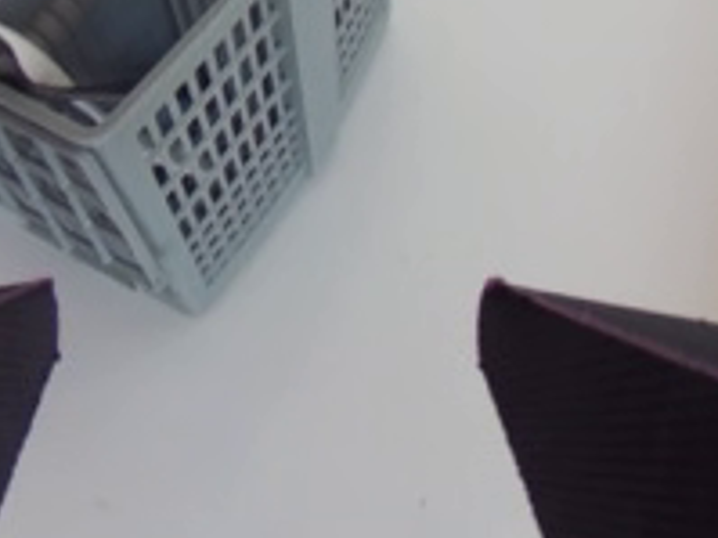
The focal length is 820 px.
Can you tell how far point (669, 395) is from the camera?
0.071 m from the camera.

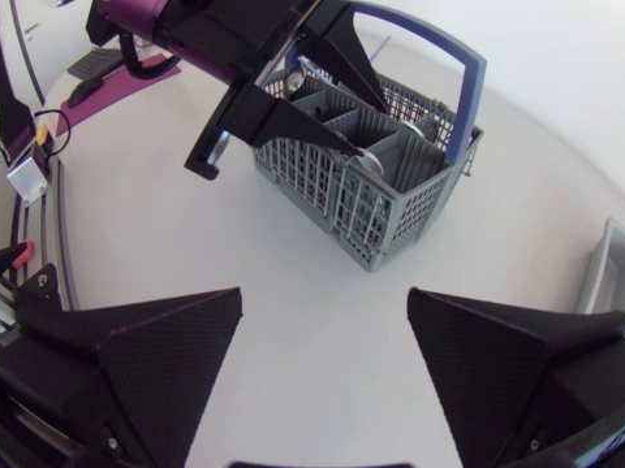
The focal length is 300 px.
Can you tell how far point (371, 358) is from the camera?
0.242 m from the camera.

